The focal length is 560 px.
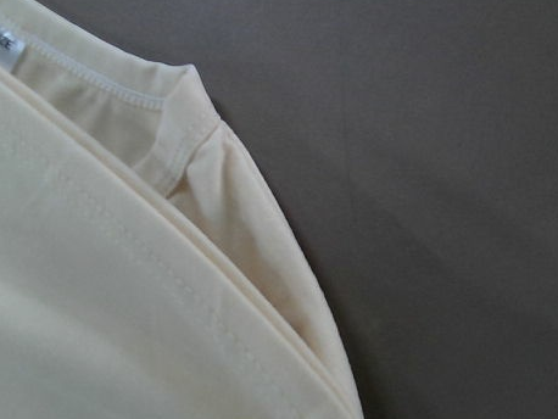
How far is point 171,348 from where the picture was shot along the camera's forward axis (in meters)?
0.181

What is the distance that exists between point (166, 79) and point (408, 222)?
0.097 metres

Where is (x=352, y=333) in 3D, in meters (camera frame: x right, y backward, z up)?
(0.024, -0.184, -0.041)

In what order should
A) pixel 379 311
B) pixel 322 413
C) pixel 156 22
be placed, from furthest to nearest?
pixel 156 22 > pixel 379 311 > pixel 322 413

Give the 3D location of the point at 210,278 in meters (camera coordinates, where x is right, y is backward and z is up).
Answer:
(-0.022, -0.179, -0.022)

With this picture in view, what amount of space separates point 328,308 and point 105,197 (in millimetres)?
85

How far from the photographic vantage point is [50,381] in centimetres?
19.2

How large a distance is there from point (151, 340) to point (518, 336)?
0.116 m

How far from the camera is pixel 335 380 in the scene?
16.5cm

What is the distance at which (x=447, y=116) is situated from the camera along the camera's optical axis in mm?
183

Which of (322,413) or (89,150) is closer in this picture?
(322,413)

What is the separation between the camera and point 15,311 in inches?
7.83

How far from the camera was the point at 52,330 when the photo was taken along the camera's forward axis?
19.4 centimetres

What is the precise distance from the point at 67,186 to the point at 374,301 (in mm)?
113

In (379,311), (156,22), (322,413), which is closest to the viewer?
(322,413)

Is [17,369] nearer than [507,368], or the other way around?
[507,368]

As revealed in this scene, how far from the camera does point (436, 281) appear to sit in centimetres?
17.9

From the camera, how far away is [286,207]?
192 millimetres

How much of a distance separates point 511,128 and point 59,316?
163 millimetres

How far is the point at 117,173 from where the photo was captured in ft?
0.654

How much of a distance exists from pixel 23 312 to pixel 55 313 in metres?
0.012

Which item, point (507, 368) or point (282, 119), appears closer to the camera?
point (507, 368)

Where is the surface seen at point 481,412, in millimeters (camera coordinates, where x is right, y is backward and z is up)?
(63, -174, -64)
